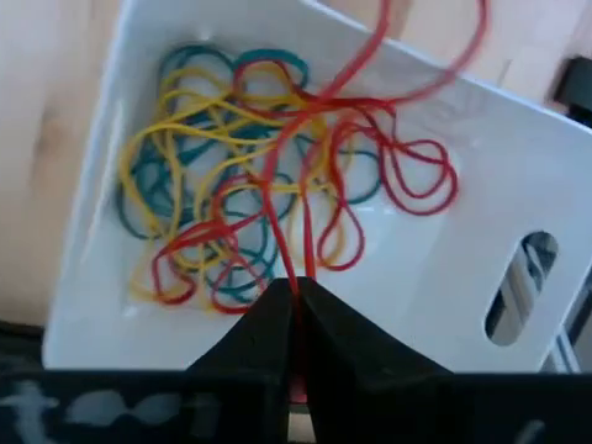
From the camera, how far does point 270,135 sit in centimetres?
19.5

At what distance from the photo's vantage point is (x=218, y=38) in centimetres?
18.1

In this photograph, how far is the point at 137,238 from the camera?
0.187 m

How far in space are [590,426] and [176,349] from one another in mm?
199

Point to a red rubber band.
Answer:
(287, 264)

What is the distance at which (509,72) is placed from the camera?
241mm

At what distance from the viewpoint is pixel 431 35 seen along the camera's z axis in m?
0.217

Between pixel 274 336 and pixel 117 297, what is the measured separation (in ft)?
0.489

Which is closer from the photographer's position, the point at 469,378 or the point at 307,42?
the point at 469,378

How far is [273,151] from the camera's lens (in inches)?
7.80

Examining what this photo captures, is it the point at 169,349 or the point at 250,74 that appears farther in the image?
the point at 169,349

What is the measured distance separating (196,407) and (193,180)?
0.538ft

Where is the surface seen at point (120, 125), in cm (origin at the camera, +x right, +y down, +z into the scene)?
(-8.0, -4.4, 17.5)

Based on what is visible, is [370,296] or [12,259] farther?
[370,296]

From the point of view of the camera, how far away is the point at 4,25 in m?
0.151

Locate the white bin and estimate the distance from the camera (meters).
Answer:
[554,160], 0.191 meters

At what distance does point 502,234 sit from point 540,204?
23 millimetres

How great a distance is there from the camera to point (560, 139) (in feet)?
0.600

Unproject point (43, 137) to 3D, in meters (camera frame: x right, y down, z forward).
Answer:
(-0.111, -0.037, 0.166)
